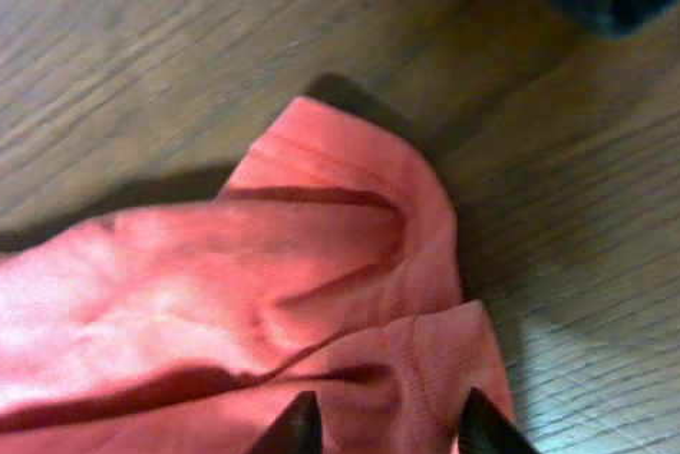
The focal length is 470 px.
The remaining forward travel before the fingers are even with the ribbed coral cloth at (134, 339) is 5 centimetres.
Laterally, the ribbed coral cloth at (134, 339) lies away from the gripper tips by 8 centimetres left.
